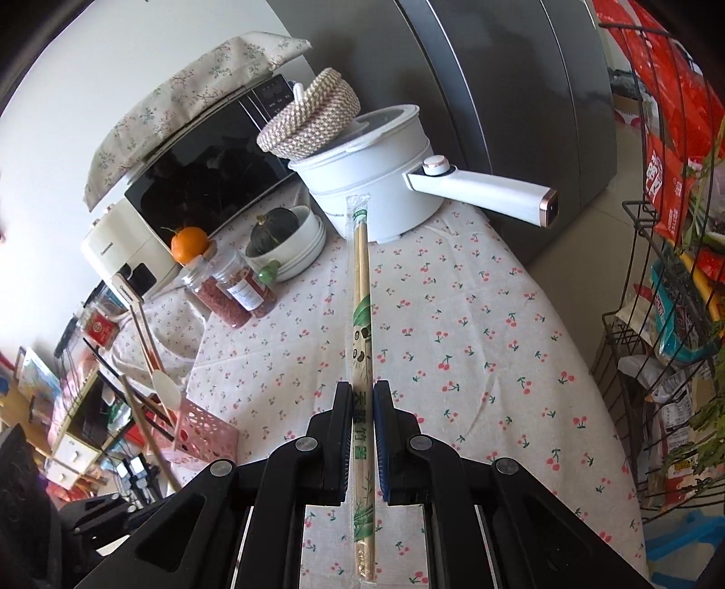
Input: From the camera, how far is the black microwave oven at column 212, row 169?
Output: 19.2 in.
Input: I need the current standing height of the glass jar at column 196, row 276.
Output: It's 5.8 in tall.
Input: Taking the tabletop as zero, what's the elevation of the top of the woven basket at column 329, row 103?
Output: Its top is 10.7 in up.
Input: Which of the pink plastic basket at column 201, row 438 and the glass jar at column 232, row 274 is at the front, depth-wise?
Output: The pink plastic basket sits closer.
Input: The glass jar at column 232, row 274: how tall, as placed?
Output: Its top is 4.8 in up.
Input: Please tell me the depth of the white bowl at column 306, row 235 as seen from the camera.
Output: Somewhere near 18.1 in.
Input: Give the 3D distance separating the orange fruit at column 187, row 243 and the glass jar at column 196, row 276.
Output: 4.5 in or so.
